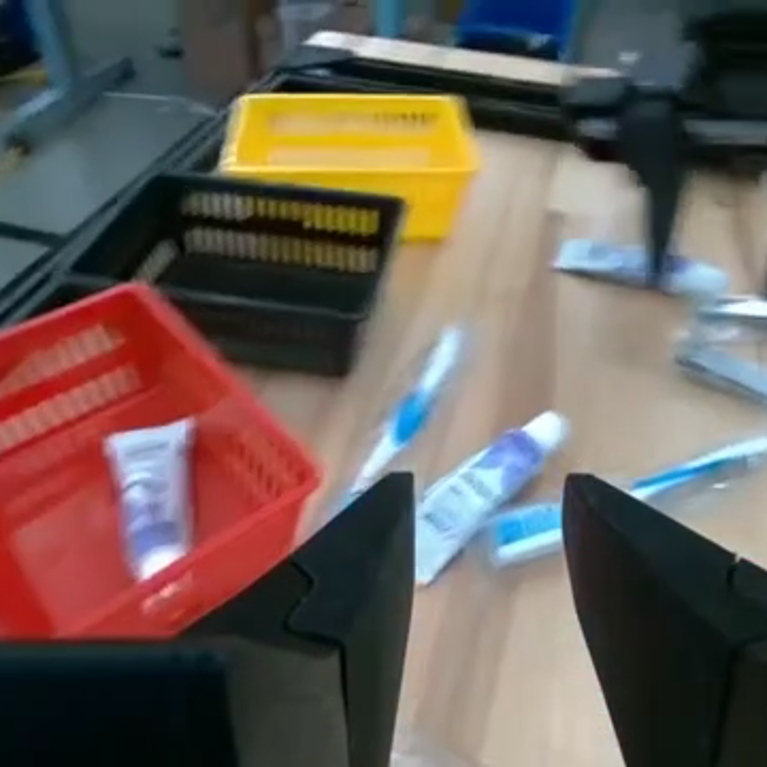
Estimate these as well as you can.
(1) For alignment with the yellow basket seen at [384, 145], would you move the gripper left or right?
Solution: left
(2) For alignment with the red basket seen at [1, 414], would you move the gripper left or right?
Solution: left
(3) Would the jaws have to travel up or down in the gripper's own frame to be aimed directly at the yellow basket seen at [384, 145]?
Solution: up
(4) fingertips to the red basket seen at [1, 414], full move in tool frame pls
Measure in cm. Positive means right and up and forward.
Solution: -19.7, -5.6, 17.9
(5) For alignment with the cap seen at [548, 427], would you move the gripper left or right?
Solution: right
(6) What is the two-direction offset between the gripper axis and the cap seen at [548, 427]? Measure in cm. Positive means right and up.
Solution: 4.4, -6.9
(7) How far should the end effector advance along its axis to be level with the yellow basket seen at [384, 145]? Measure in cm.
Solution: 44.1
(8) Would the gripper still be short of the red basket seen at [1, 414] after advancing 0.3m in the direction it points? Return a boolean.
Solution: False
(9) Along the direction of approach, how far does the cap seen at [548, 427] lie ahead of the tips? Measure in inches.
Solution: 7.8
